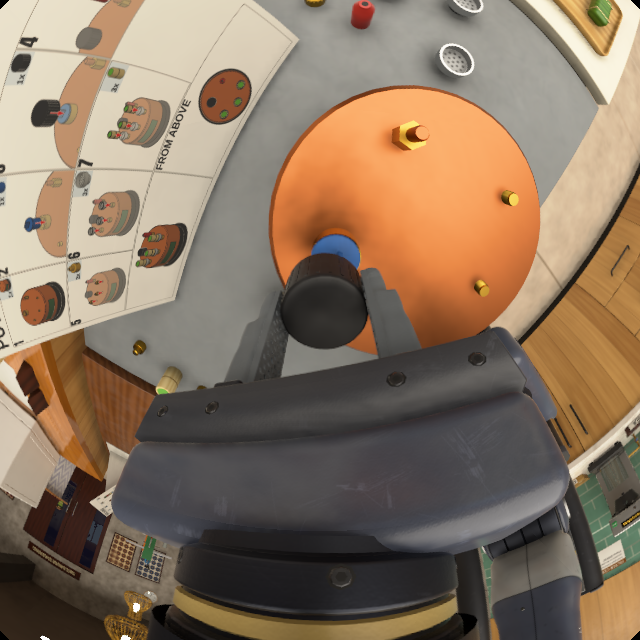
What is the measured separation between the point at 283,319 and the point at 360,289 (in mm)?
43

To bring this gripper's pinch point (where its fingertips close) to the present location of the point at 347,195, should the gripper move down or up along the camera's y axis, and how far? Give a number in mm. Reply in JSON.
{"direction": "up", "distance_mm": 74}

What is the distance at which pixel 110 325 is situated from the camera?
0.441 metres

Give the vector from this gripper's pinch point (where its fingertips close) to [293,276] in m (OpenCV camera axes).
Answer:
(-0.017, -0.008, -0.014)

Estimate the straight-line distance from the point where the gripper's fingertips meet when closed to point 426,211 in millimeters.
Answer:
104

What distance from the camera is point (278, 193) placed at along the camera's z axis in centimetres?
17.6

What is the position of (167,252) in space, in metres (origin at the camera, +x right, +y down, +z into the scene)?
(-0.206, -0.091, 0.316)

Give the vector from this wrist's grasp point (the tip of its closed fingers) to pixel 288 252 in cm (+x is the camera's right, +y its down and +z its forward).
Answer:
(-2.7, -3.7, 4.7)

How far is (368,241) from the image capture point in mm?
195

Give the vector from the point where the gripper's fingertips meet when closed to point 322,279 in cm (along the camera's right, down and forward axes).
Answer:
(-0.1, -0.4, -2.9)

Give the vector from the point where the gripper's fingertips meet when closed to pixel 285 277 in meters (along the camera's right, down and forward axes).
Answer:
(-0.030, -0.020, 0.059)

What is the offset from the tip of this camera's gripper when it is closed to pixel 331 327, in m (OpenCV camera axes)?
(0.004, 0.019, -0.014)

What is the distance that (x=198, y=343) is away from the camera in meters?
0.454

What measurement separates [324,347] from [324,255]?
5.1 centimetres

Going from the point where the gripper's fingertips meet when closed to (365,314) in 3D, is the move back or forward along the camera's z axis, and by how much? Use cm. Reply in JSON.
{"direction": "back", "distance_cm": 1.9}

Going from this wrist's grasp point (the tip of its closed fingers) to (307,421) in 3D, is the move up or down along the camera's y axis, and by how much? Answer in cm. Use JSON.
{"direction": "down", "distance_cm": 3.8}

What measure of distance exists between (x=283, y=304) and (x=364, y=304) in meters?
0.041

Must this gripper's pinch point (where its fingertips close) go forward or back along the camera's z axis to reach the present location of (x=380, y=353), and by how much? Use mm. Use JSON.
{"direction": "back", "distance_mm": 67}

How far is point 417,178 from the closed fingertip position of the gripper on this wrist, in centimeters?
11.0

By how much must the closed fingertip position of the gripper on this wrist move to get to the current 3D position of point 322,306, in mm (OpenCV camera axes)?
(-1, 8, -21)
